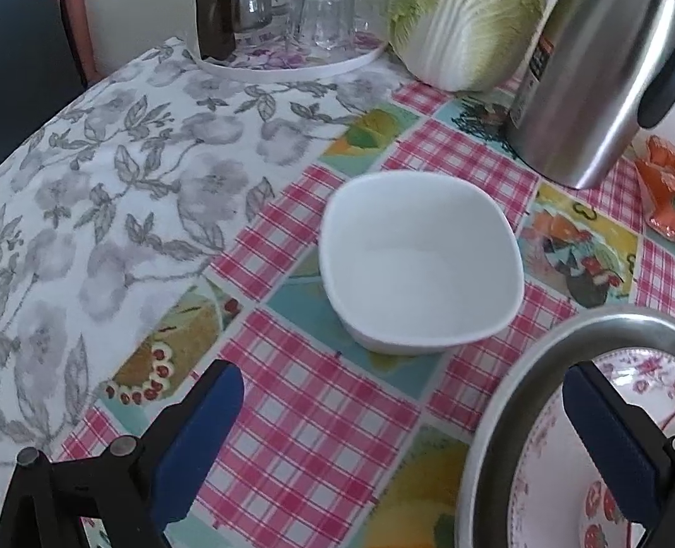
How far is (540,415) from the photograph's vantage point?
16.0 centimetres

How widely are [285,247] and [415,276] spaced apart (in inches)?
3.70

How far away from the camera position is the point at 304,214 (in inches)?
11.41

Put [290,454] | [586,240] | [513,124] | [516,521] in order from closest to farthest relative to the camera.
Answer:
[516,521], [290,454], [586,240], [513,124]

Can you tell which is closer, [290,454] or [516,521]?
[516,521]

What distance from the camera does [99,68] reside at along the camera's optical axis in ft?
3.700

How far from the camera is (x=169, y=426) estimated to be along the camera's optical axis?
81mm

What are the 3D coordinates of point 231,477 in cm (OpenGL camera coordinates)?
(-6.5, -11.7, -19.7)

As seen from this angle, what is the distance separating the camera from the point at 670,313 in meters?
0.248

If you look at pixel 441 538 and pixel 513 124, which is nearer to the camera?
pixel 441 538

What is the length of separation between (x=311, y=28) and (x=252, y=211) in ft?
0.745

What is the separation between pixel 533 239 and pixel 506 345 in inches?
3.83

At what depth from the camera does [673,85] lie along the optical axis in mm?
162

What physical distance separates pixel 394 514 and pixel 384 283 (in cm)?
14.8

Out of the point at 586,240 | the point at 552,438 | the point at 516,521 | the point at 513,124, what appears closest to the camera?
the point at 516,521

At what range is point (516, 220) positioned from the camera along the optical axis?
0.954 ft

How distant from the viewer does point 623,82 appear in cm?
22.1

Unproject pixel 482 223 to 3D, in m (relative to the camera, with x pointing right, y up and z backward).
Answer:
(0.089, 0.031, -0.227)

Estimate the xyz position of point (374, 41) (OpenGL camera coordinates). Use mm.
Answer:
(37, 287, -417)

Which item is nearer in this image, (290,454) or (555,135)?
(290,454)

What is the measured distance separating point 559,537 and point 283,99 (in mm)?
423

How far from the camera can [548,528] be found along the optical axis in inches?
5.87

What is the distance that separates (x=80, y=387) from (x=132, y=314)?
0.066 metres
